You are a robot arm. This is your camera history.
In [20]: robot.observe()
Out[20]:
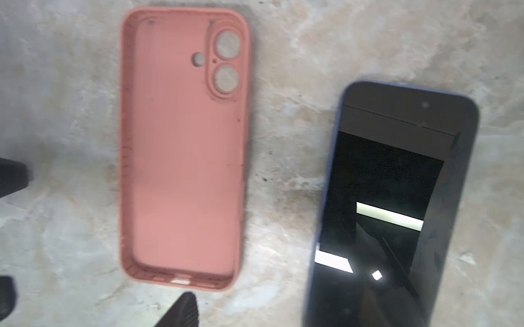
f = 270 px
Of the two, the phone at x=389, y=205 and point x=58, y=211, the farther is point x=58, y=211.
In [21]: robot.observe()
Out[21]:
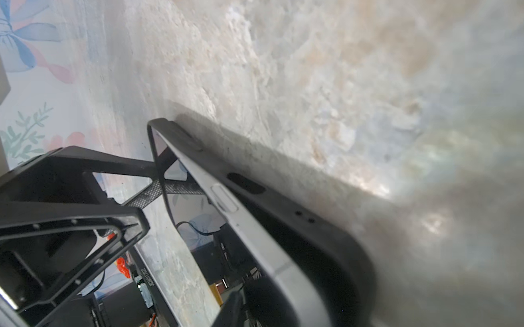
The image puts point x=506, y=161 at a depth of 4.4 centimeters.
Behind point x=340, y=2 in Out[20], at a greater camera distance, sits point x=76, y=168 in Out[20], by 3.6 centimeters.
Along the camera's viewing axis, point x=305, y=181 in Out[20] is 15.8 centimeters out.
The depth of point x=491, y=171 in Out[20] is 14.1 centimeters.
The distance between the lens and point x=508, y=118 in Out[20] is 13.6 centimeters.
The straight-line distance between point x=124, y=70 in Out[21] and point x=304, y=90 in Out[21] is 19.4 centimeters.
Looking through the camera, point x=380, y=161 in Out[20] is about 14.3 centimeters away.
